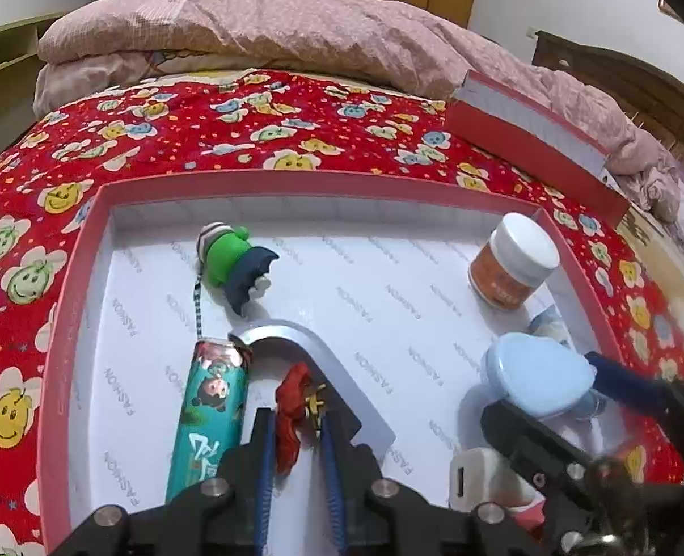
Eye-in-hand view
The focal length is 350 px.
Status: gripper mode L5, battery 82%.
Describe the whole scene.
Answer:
A shallow box with a white, printed interior sits on a red, smiley-flower bedspread, holding a green figure, a teal cartoon tube, a small red item, a grey curved piece and a few small containers. Dark gripper jaws reach in from the bottom of the view. Behind the box are a rumpled pink quilt and another red and white box piece.
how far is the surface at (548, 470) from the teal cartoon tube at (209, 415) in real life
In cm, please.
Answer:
approximately 11.7 cm
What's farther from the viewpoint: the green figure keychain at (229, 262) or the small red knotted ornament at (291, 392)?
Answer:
the green figure keychain
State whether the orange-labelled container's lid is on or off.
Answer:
On
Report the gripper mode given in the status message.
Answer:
The gripper mode is L5.
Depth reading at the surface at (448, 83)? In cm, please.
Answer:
approximately 61.7 cm
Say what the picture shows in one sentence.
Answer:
The picture shows a gripper reaching into a box of small assorted items on a bed with a colourful cover.
